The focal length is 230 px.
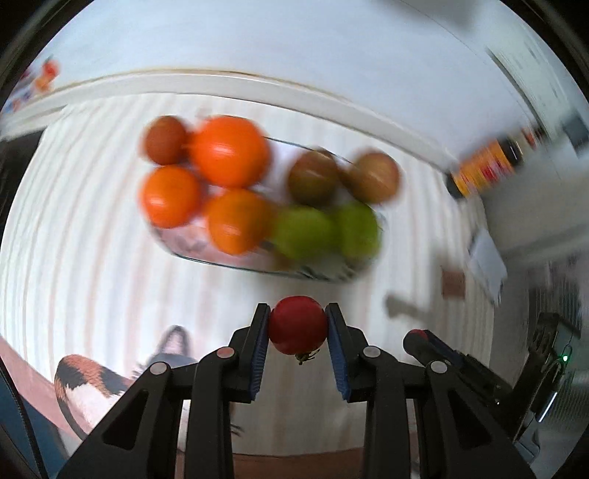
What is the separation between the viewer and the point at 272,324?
109 millimetres

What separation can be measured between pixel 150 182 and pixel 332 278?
0.220 meters

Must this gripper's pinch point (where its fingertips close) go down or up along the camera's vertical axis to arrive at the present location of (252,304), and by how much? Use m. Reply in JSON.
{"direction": "down", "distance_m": 0.022}

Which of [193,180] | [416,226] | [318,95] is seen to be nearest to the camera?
[193,180]

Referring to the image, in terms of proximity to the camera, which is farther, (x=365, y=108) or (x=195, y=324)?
(x=365, y=108)

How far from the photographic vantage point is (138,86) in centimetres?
22.8

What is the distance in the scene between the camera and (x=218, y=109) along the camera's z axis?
27.9cm

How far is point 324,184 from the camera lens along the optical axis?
22.9 cm

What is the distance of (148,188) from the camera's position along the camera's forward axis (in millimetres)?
172

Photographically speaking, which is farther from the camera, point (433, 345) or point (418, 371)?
point (433, 345)

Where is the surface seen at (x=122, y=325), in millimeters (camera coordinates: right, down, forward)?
(-191, 84, 185)

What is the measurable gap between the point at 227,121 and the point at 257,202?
84 mm

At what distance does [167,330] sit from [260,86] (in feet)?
1.111

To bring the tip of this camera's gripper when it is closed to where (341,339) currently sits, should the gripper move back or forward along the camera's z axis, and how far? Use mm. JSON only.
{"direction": "back", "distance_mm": 43}

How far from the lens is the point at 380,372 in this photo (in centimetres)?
6.5

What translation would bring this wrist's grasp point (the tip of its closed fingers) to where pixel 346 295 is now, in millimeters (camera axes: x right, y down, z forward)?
(61, 19, 131)

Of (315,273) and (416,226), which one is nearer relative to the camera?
(315,273)

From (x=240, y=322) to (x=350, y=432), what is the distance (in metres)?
0.208

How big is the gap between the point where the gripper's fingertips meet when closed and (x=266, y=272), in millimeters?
107

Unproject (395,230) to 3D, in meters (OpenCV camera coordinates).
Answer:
(0.145, -0.029, 0.306)

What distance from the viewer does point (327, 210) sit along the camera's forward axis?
0.248 m

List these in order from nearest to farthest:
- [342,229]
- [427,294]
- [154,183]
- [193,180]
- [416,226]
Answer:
[154,183] < [193,180] < [342,229] < [427,294] < [416,226]

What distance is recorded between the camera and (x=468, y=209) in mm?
385

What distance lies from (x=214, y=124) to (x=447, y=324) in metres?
0.421

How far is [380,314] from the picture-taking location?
10.55 inches

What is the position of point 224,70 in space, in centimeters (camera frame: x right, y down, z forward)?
(-10.3, -26.1, 23.9)

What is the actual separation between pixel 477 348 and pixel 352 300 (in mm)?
329
